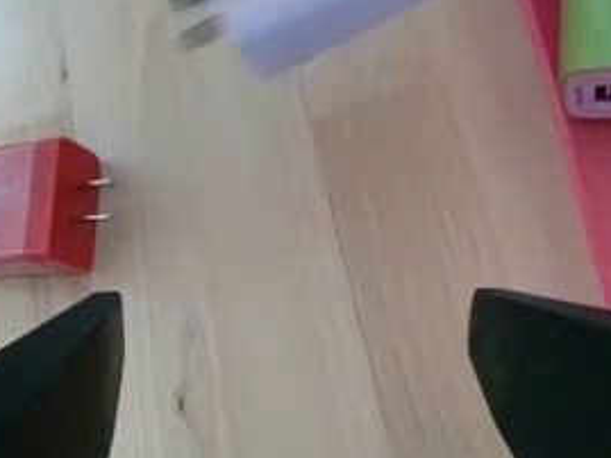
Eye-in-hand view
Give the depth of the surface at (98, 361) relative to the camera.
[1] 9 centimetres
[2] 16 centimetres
[1]
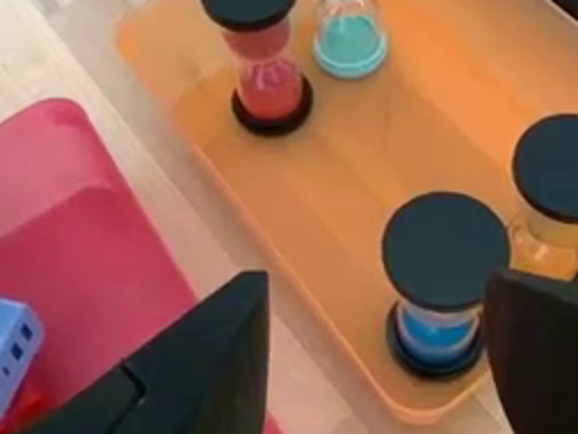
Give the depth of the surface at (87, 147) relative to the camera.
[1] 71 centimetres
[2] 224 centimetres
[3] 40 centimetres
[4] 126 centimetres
[3]
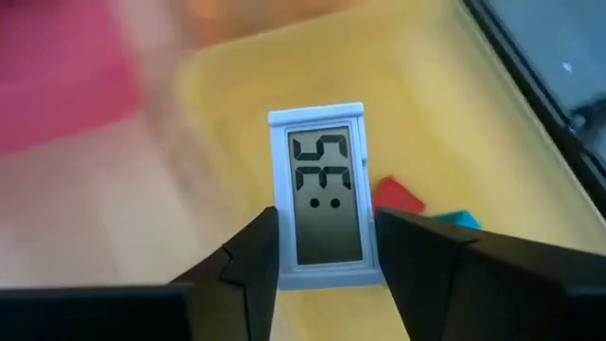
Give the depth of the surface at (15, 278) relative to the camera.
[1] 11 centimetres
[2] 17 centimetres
[2]
